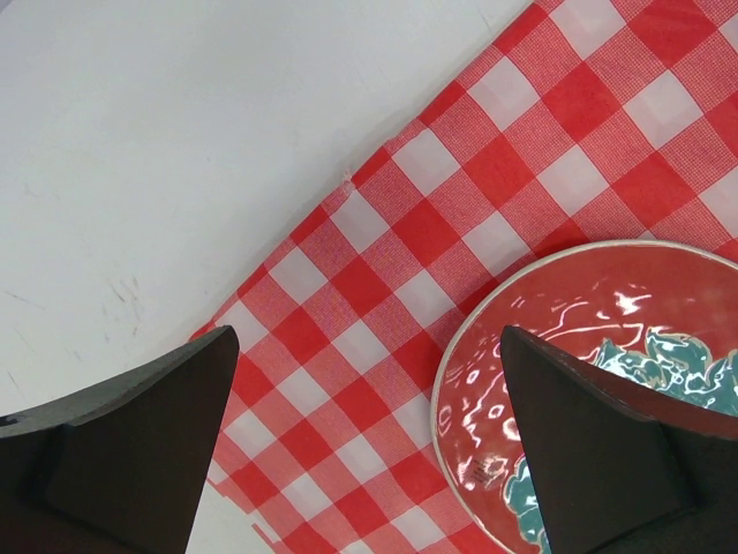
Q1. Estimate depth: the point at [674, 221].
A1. 25.4 centimeters

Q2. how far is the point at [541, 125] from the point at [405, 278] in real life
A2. 12.1 centimeters

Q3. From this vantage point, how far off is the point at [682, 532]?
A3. 6.6 centimeters

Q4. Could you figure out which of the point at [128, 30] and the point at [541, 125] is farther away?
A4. the point at [128, 30]

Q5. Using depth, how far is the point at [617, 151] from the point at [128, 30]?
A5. 33.4 centimeters

